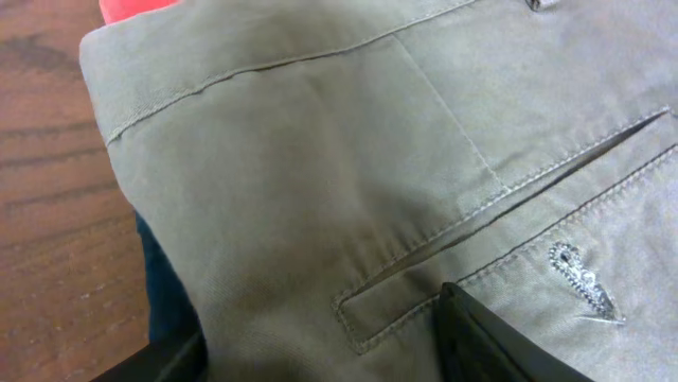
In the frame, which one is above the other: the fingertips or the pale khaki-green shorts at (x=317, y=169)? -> The pale khaki-green shorts at (x=317, y=169) appears above the fingertips in the frame.
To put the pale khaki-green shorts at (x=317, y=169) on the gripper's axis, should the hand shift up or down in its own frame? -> You'd move up.
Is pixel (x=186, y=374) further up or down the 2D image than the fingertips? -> In the 2D image, pixel (x=186, y=374) appears further down.
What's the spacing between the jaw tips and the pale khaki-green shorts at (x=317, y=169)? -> 4.1 cm away.
